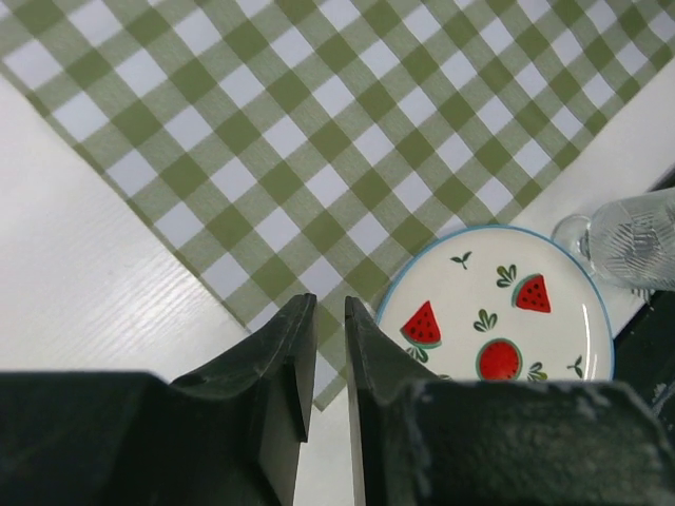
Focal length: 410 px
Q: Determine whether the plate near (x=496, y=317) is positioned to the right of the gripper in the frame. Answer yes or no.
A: yes
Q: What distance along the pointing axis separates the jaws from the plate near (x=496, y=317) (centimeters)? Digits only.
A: 8.9
